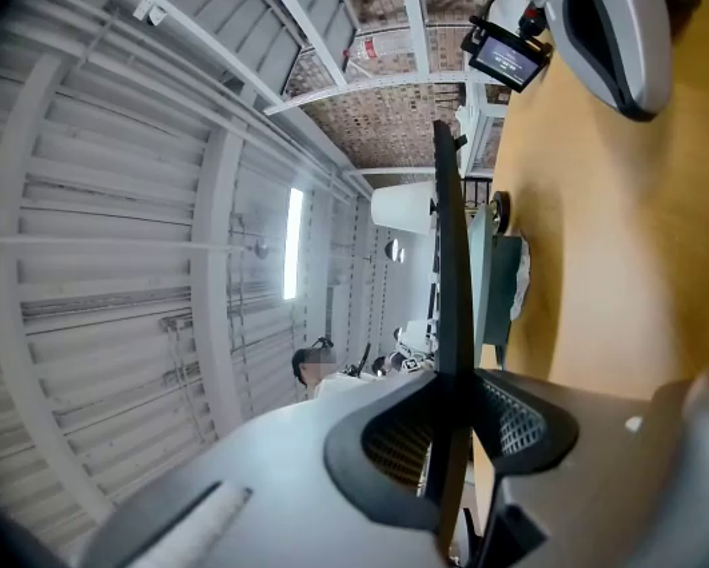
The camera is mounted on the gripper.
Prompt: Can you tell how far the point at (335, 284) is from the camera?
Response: approximately 10.7 ft

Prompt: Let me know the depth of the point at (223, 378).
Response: approximately 5.1 ft

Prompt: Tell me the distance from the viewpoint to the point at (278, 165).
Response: approximately 7.0 ft

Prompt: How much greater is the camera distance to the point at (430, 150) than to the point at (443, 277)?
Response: approximately 6.6 ft

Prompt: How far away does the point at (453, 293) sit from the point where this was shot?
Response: approximately 0.3 ft

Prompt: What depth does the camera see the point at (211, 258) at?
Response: approximately 4.7 ft

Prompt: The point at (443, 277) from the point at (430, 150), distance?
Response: approximately 9.1 ft

